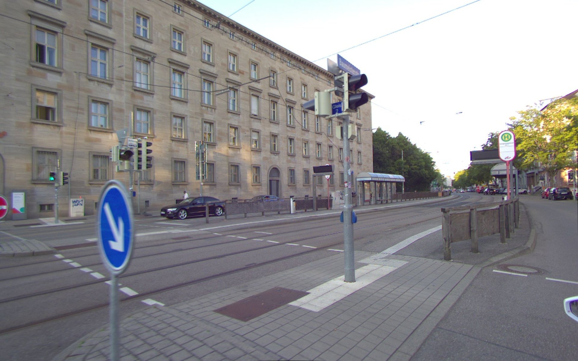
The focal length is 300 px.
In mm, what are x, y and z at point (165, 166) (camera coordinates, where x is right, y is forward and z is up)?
(-11751, 27774, 1492)

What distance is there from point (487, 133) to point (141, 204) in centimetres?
7519

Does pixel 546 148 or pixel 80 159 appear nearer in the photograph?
pixel 80 159

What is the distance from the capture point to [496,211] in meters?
7.67

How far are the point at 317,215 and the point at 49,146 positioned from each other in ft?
64.7

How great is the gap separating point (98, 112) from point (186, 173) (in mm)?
8758

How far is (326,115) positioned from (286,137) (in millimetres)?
36369

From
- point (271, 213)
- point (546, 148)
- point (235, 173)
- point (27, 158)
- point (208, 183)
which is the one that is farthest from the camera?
point (546, 148)

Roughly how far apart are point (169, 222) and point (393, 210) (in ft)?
49.0

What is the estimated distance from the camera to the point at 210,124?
31947 mm

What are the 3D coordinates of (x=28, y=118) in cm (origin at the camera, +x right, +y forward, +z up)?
(-1809, 2040, 428)

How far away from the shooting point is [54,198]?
70.4 feet

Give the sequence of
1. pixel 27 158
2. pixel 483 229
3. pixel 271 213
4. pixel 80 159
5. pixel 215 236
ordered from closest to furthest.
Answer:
pixel 483 229 → pixel 215 236 → pixel 271 213 → pixel 27 158 → pixel 80 159

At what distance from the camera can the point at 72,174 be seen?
22251 mm

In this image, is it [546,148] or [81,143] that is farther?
[546,148]

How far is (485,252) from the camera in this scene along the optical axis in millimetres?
6723

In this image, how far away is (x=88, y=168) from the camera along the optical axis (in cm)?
2299

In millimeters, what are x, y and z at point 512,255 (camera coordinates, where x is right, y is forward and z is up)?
(4943, 6611, -1572)

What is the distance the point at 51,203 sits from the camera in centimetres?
2141

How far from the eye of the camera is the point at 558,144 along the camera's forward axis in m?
45.0

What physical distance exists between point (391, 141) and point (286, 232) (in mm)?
66760

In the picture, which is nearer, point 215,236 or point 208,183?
point 215,236

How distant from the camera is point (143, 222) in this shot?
1610 centimetres
